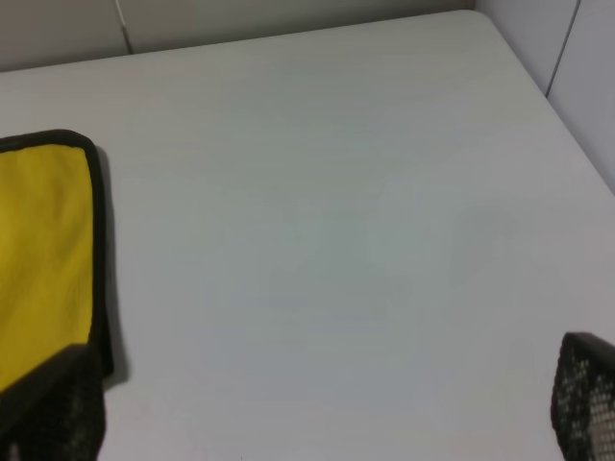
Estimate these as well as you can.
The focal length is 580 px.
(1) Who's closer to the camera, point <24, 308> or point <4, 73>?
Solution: point <24, 308>
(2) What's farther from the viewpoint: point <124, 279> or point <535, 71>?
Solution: point <535, 71>
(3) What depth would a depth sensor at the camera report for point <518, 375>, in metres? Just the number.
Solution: 0.398
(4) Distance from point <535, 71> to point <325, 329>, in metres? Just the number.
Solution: 0.377
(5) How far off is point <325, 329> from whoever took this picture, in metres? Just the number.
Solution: 0.424
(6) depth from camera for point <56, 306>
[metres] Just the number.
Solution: 0.425
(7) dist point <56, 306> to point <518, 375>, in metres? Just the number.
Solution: 0.327
